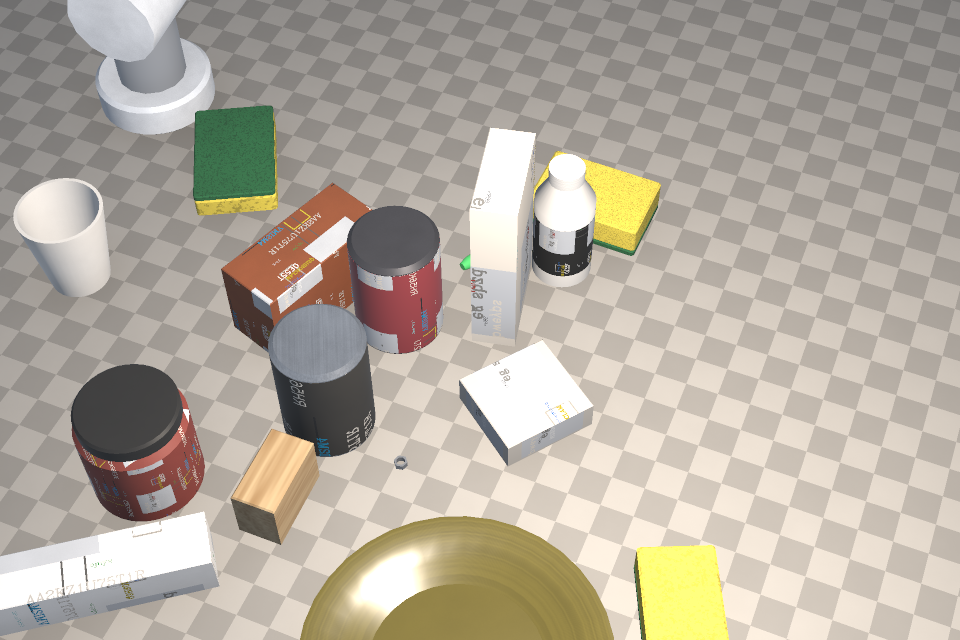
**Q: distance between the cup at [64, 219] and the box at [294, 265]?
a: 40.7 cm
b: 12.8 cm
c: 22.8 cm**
c

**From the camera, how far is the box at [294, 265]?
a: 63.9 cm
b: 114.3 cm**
b

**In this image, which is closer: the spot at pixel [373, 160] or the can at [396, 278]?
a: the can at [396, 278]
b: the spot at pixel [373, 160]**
a

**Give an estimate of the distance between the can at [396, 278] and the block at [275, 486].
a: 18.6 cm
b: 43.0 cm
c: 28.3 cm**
a

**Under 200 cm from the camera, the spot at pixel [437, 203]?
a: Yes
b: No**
a

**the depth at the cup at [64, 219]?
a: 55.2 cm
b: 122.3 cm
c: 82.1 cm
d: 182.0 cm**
b

